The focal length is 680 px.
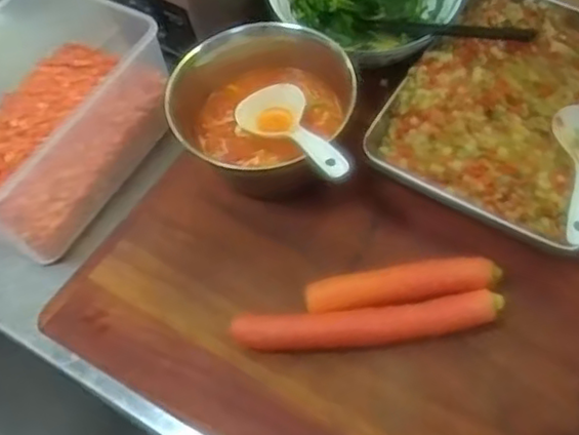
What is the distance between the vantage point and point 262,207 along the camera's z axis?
678mm

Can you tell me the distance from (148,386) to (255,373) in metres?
0.091

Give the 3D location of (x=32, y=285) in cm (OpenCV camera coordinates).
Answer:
(-24.4, 6.5, 70.1)

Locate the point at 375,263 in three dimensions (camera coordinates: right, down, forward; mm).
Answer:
(83, 43, 642)

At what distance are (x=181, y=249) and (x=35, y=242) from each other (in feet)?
0.437

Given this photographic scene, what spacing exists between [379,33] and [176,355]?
1.335ft

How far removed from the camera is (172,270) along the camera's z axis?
2.168 feet

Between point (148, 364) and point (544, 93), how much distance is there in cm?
46.7

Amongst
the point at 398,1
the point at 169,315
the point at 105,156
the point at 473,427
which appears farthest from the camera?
the point at 398,1

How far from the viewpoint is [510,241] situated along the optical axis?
60.9 cm

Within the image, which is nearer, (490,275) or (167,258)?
(490,275)

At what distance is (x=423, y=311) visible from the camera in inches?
22.77

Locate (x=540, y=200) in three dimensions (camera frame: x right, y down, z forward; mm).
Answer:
(227, -15, 585)

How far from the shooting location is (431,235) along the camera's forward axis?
0.643 meters

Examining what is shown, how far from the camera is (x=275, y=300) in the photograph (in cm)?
61.6

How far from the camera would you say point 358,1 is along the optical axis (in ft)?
2.474

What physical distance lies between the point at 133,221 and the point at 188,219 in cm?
5.6

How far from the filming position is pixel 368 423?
0.561 metres

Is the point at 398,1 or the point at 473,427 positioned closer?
the point at 473,427

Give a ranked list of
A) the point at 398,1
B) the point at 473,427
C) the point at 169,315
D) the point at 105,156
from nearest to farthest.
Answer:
the point at 473,427
the point at 169,315
the point at 105,156
the point at 398,1

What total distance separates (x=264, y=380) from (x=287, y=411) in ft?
0.112

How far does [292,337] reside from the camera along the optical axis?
588 mm

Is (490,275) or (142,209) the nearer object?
(490,275)
